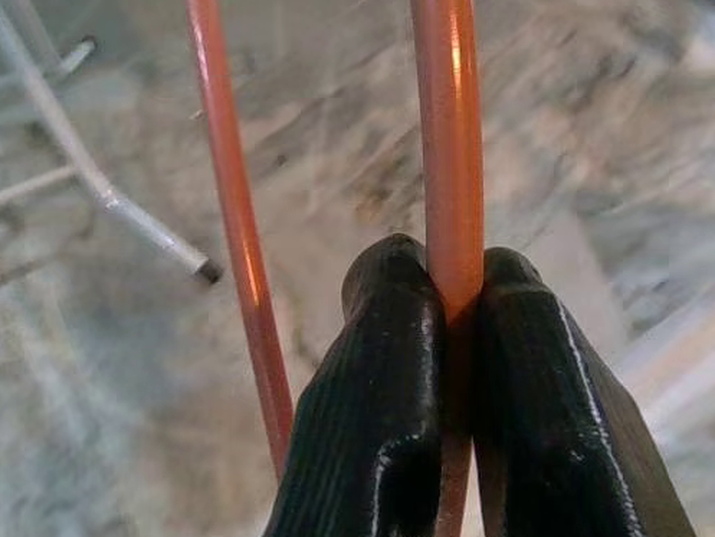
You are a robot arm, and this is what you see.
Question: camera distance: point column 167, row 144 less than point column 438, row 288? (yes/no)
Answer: no

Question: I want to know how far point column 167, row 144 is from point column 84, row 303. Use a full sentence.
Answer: The distance from point column 167, row 144 to point column 84, row 303 is 0.295 metres.

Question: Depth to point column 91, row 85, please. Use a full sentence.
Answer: Along the camera's viewing axis, point column 91, row 85 is 1.051 metres out.

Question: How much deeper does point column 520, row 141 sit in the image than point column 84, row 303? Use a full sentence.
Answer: The depth of point column 520, row 141 minus the depth of point column 84, row 303 comes out to 0.153 metres.

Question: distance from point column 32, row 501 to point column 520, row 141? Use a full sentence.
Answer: The 3D distance between point column 32, row 501 and point column 520, row 141 comes to 0.888 metres.

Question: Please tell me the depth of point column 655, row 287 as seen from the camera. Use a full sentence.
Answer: In camera coordinates, point column 655, row 287 has a depth of 0.883 metres.

